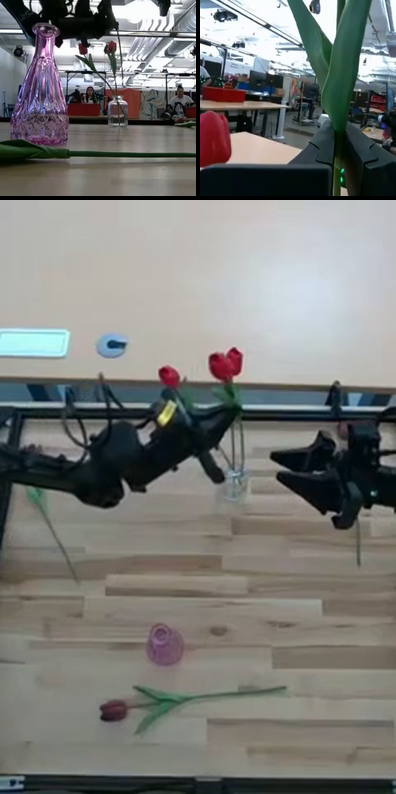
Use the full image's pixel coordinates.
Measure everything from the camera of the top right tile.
How far back from the lens is point <208, 96>?
(A) 3.01m
(B) 1.63m
A

Pick the farther one: point <395, 62> or point <213, 93>.
(A) point <395, 62>
(B) point <213, 93>
A

How much extra distance from the camera does point <297, 107> have compared with point <271, 143>?
(A) 4.42m
(B) 2.36m
A

Can you estimate how far point <395, 62> is from point <213, 93>?
(A) 4.15m
(B) 0.88m
(C) 0.40m
(D) 1.91m
A

Depth to point <309, 123>, please.
(A) 2.77m
(B) 5.54m
B

Give me the range from the camera to point <274, 40>.
(A) 5.48m
(B) 10.62m
(C) 20.58m
A

